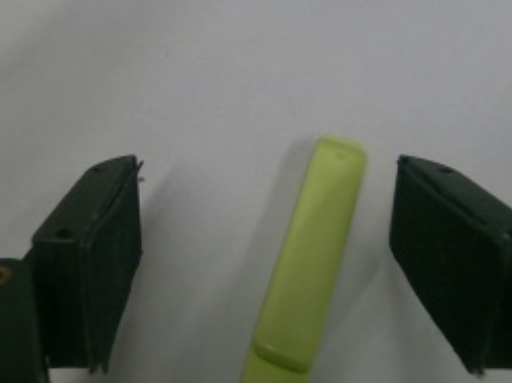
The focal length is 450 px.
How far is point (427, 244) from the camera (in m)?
0.082
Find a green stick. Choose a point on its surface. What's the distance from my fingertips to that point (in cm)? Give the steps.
Where the fingertips would meet: pixel (257, 192), depth ≈ 11.4 cm
Green stick: pixel (309, 267), depth ≈ 10.0 cm
Ahead = object depth - fingertip depth = 10.0 - 11.4 = -1.4 cm
Right of the fingertips ≈ 1.0 cm
Down from the fingertips ≈ 1.6 cm
Straight-line distance = √(ahead² + right² + down²) = √((-1.4)² + 1.0² + 1.6²) = 2.3 cm
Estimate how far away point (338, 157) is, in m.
0.112
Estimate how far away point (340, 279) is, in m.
0.108
